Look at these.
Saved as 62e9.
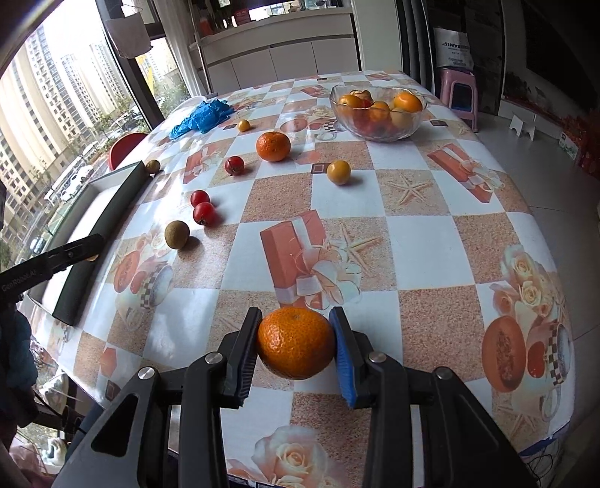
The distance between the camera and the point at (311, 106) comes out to 34.9 centimetres.
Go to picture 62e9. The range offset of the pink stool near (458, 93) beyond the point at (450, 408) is 93.0 centimetres.
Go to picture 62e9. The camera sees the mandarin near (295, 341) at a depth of 9.0 centimetres.
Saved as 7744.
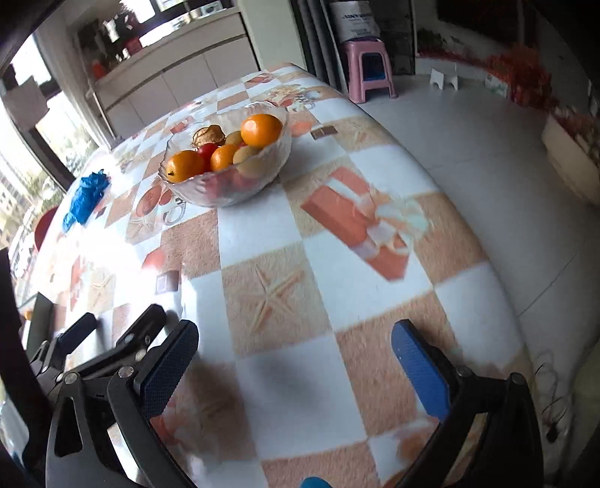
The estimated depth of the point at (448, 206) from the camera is 13.9 centimetres.
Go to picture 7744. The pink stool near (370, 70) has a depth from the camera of 111.3 centimetres.
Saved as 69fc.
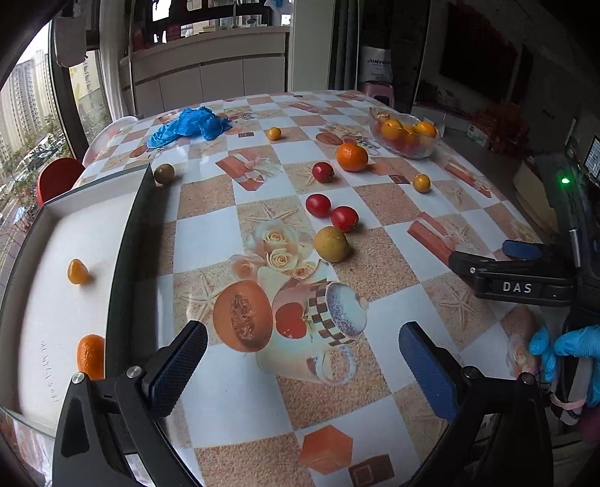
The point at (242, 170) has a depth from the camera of 26.1 centimetres.
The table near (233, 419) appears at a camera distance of 10.7 centimetres.
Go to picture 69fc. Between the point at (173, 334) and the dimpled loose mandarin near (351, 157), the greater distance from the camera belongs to the dimpled loose mandarin near (351, 157).
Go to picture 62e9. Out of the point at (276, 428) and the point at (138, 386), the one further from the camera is the point at (276, 428).
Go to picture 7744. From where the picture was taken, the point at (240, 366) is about 12.4 centimetres away.
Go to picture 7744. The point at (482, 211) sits 73.0 centimetres from the camera.
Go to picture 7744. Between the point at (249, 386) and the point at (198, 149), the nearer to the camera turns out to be the point at (249, 386).
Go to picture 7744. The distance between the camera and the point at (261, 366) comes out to 12.2 centimetres.
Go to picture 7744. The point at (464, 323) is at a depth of 10.1 centimetres.
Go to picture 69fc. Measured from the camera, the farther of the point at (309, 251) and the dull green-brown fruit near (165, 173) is the dull green-brown fruit near (165, 173).
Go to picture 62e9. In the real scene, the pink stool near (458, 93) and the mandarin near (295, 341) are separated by 185.3 centimetres, point to point.
